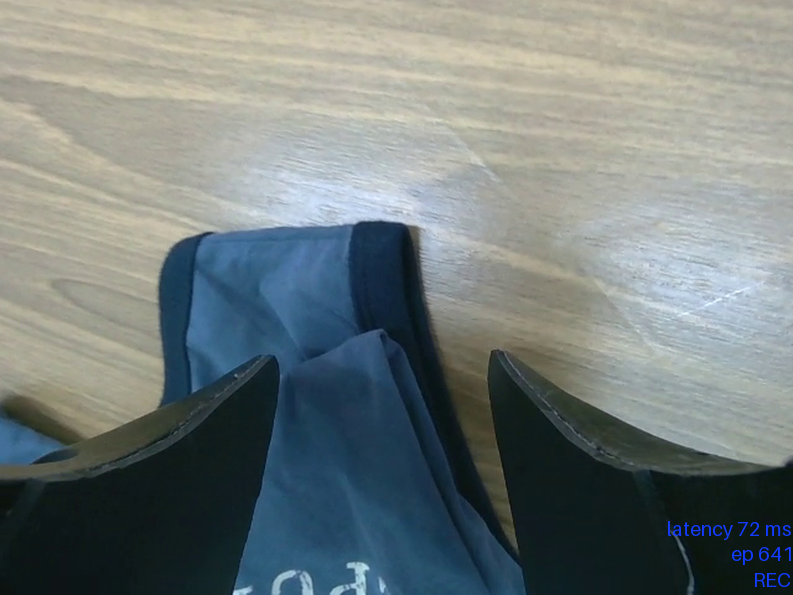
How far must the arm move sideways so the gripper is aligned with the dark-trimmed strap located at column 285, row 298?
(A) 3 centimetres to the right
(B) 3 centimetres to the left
(B)
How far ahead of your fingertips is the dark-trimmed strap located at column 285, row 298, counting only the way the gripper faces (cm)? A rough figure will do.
2 centimetres
